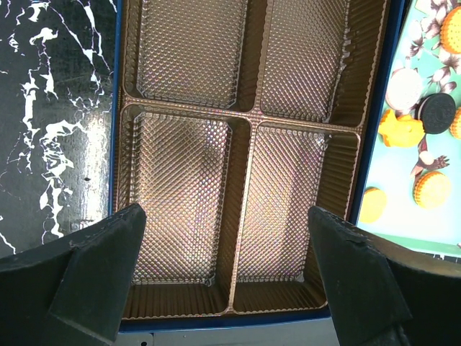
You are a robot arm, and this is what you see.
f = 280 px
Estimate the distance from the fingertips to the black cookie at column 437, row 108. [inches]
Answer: 11.9 inches
